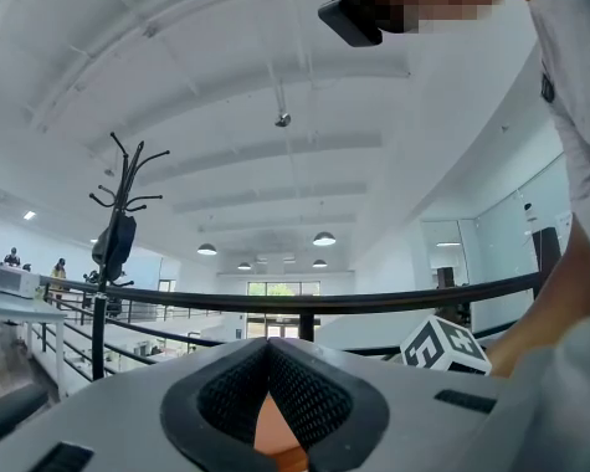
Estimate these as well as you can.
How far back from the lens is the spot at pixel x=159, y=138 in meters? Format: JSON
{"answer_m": 3.05}
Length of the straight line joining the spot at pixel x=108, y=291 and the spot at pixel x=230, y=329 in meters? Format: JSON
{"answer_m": 6.85}
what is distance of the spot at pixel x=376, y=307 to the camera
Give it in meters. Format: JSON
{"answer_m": 0.69}
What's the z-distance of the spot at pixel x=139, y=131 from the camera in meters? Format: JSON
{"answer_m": 2.58}
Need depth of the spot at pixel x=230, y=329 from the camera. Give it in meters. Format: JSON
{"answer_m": 6.66}
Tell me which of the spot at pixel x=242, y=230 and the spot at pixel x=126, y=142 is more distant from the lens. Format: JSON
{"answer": "spot at pixel x=242, y=230"}
